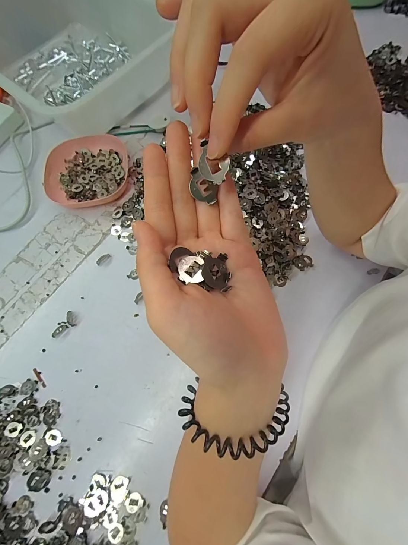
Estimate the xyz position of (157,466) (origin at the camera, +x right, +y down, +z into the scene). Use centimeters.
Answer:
(-5.3, 22.1, 28.0)

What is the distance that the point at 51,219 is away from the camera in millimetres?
400

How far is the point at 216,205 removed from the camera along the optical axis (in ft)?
0.49

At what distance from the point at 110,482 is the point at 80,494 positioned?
0.116ft

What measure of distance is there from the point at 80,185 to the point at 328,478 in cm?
48.2

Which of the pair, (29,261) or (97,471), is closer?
(97,471)

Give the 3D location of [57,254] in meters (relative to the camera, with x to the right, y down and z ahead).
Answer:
(-0.227, -0.027, 0.380)

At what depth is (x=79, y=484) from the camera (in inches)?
10.95

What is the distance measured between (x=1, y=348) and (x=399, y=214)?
0.51m

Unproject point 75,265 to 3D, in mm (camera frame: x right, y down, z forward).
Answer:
(-196, -11, 372)

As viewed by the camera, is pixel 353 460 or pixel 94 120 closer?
pixel 353 460

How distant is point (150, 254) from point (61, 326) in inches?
11.44

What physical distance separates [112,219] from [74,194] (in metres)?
0.09

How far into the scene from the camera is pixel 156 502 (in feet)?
0.89

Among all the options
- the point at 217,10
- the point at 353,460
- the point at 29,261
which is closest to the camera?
the point at 217,10

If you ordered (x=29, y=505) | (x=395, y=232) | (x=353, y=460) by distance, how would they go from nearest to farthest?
(x=353, y=460) → (x=395, y=232) → (x=29, y=505)

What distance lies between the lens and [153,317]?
0.11 meters

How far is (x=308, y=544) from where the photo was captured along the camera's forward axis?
17.5 cm

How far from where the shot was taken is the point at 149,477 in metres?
0.28

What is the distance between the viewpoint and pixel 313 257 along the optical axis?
358mm

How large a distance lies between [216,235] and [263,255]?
20.8 cm

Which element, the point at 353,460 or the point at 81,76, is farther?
the point at 81,76

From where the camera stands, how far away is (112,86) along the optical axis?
387mm
